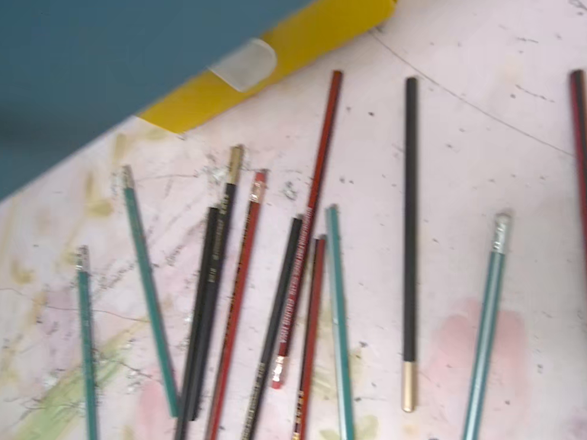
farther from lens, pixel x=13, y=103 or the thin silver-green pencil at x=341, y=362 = the thin silver-green pencil at x=341, y=362
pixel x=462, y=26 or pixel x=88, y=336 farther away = pixel x=88, y=336
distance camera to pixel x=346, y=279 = 239 mm
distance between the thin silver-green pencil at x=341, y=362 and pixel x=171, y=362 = 139 mm
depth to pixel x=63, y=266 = 389 mm
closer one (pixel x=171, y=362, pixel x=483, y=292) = pixel x=483, y=292
